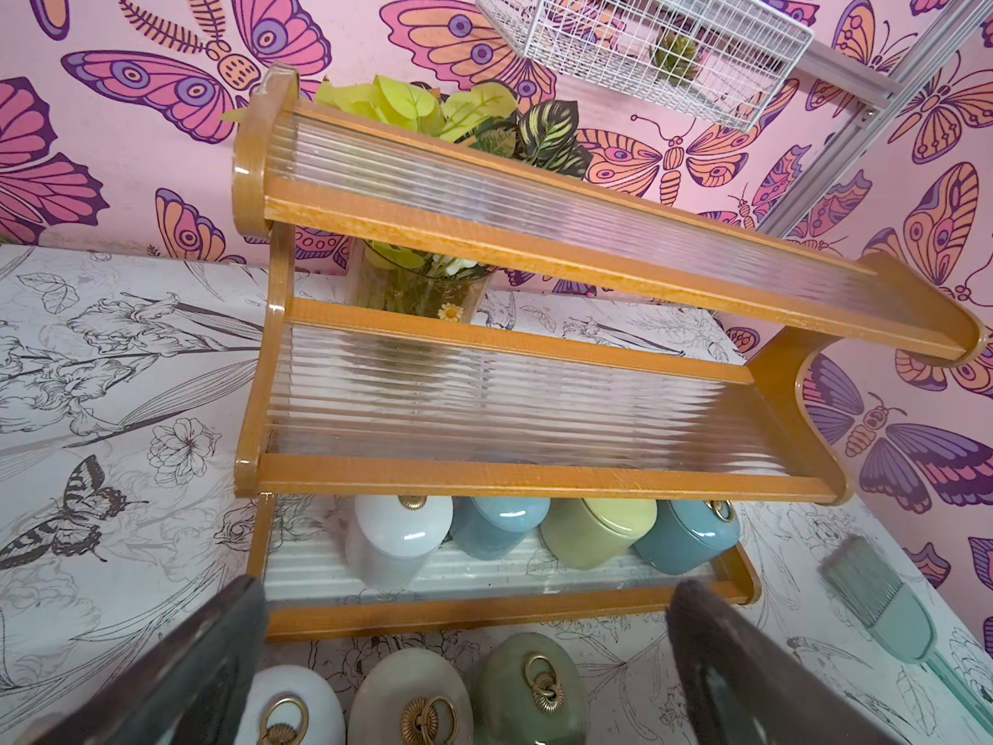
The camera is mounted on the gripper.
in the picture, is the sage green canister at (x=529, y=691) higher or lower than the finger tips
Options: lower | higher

lower

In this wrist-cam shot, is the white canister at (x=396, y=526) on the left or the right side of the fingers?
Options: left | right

left

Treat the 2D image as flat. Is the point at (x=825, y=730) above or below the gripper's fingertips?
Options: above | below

below

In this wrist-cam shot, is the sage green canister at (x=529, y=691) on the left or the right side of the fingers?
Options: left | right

right

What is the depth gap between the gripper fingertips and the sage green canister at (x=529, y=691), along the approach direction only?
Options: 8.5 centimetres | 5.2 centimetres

8.5 centimetres

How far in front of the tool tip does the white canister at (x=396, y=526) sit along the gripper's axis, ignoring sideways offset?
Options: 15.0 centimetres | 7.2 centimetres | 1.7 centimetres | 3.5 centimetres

15.0 centimetres

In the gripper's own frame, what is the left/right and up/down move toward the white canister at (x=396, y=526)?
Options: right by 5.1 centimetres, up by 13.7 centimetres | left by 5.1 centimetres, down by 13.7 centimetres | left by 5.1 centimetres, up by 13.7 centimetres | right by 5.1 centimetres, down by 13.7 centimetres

left by 5.1 centimetres, down by 13.7 centimetres

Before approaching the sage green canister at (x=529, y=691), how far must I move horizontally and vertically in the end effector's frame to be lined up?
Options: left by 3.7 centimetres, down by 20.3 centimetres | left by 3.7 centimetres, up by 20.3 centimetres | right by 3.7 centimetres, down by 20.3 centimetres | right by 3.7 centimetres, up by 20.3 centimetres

right by 3.7 centimetres, down by 20.3 centimetres

